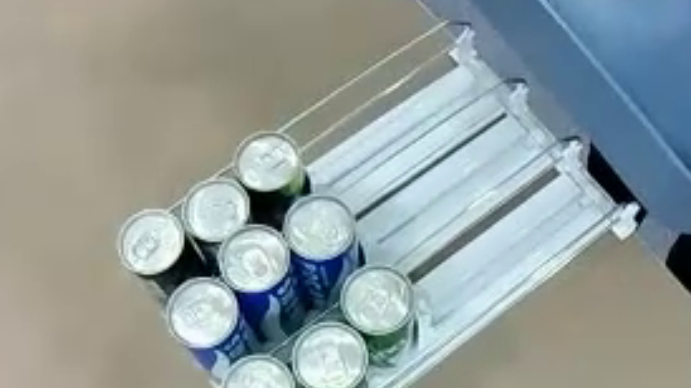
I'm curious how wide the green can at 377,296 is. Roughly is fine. 0.05 meters
